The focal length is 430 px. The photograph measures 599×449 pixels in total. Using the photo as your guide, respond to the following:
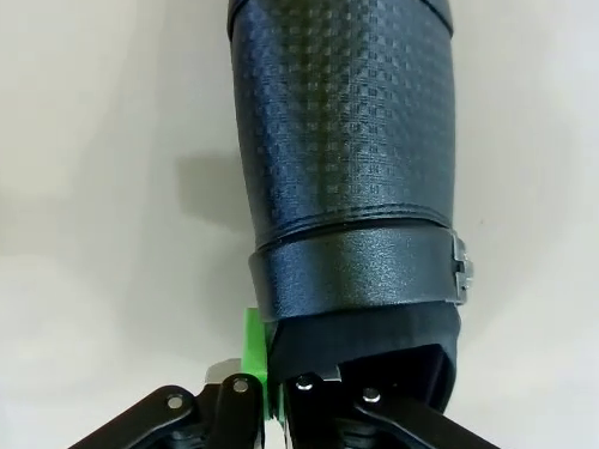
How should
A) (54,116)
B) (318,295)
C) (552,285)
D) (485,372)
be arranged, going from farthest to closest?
(485,372) > (552,285) > (54,116) > (318,295)

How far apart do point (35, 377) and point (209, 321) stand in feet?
0.492

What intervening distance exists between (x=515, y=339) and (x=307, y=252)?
21.4 cm

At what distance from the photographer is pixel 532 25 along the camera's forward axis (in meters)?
0.164

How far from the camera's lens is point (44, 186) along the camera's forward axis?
18.7cm

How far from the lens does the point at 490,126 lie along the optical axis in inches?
7.38

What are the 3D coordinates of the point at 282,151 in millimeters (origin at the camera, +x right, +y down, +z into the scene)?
(-5, -21, 124)

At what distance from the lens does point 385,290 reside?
0.117 meters

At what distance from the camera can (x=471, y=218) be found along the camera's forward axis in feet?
0.694

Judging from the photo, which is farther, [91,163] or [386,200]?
[91,163]

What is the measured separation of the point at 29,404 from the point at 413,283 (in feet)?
1.027

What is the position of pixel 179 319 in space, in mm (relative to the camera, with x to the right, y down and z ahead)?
(-66, 53, 232)

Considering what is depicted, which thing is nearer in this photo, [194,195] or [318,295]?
[318,295]

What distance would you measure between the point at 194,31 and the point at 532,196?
183mm

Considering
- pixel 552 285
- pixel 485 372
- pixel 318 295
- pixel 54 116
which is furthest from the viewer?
pixel 485 372

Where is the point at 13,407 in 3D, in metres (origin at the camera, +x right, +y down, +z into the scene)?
(-0.229, 0.152, 0.277)

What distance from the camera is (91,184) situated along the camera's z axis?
189mm

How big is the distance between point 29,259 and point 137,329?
75 mm

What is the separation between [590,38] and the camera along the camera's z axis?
166 millimetres

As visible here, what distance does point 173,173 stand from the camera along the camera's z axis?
0.189 m

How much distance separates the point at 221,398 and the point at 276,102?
0.083 meters

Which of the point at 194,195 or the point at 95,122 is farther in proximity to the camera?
the point at 194,195

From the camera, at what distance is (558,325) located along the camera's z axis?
259 mm
